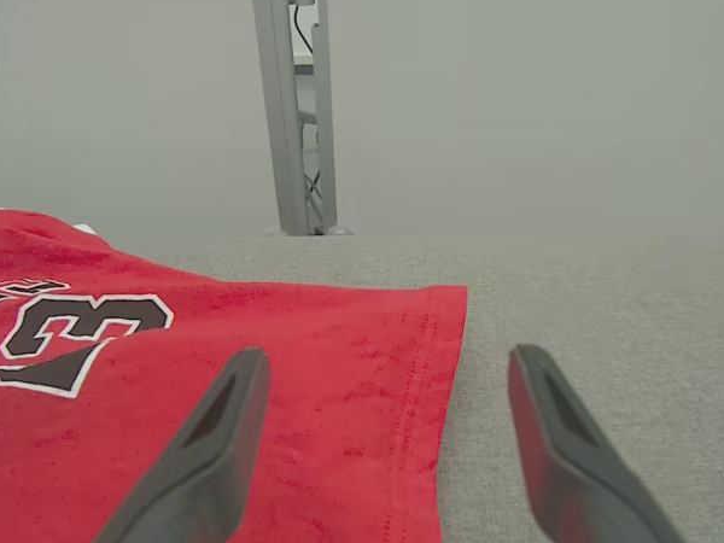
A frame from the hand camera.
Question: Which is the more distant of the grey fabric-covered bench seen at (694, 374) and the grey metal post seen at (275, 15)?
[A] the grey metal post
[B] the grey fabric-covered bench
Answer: [A] the grey metal post

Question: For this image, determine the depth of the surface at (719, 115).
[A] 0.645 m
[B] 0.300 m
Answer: [A] 0.645 m

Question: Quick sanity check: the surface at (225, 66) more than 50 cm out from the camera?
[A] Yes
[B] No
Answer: [A] Yes

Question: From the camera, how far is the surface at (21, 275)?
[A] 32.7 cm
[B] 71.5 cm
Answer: [A] 32.7 cm

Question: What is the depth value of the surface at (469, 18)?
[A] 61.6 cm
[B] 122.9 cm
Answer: [A] 61.6 cm

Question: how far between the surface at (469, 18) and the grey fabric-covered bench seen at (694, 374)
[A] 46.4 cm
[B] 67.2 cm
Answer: [A] 46.4 cm

